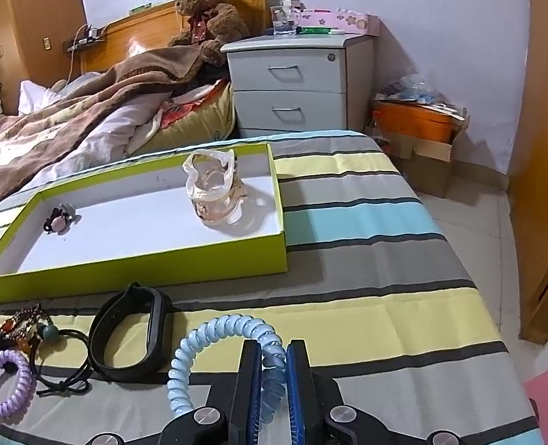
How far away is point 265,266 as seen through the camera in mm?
218

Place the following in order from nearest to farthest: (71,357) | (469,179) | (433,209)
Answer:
(71,357)
(433,209)
(469,179)

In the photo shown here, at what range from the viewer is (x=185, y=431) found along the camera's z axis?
6.2 centimetres

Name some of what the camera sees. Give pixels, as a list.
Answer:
- light blue spiral hair tie (218, 336)

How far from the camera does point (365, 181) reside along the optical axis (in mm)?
311

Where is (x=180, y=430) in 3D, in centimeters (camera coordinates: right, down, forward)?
(-2.2, 4.7, 6.2)

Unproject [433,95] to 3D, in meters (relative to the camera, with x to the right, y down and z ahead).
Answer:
(0.615, -0.515, 1.128)

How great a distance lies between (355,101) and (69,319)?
40.49 inches

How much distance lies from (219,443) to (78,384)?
0.153 metres

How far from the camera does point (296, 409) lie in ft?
0.246

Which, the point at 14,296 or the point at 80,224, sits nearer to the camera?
the point at 14,296

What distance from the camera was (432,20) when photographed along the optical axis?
1.019 meters

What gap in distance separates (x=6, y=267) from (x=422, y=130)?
120.1 cm

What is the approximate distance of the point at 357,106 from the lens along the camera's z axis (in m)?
1.060

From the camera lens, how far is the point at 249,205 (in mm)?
293

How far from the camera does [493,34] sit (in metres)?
0.922

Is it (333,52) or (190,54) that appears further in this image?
(190,54)

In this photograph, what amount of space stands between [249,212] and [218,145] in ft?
0.559
